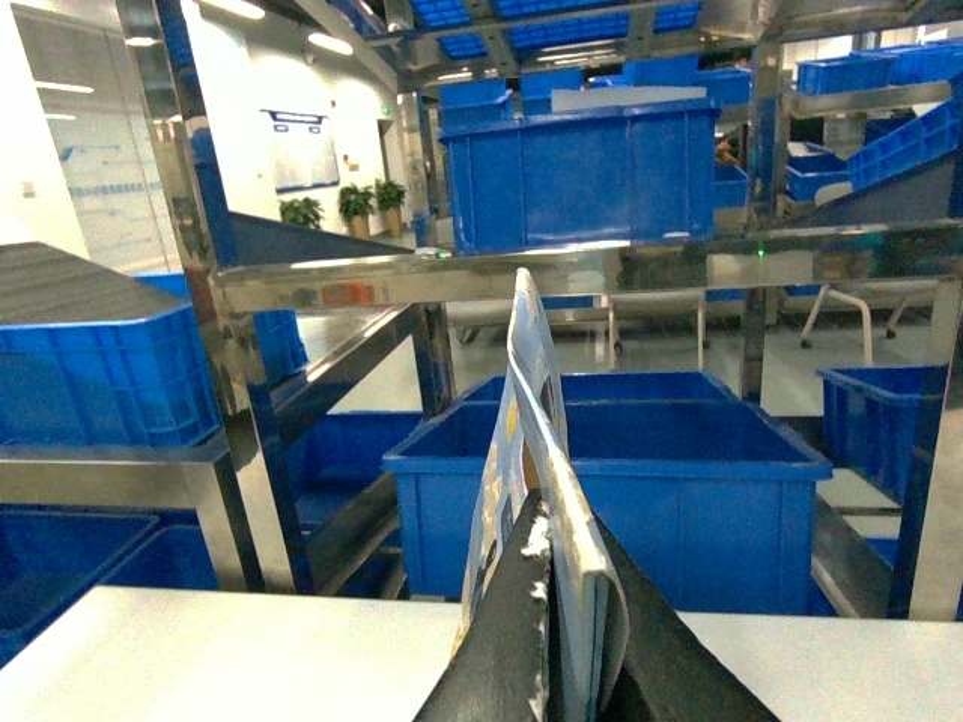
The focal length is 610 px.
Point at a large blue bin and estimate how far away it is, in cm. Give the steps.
Location: (604, 173)
Edges: (450, 192), (714, 168)
Apparent size = sqrt((714 - 450)**2 + (192 - 168)**2) = 265 px
Real size ~ 32.5 cm
Distance from the camera = focal length * real size / apparent size = 610 * 32.5 / 265 = 74.8 cm
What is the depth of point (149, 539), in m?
1.158
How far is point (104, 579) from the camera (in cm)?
104.2
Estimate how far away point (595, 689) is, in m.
0.072
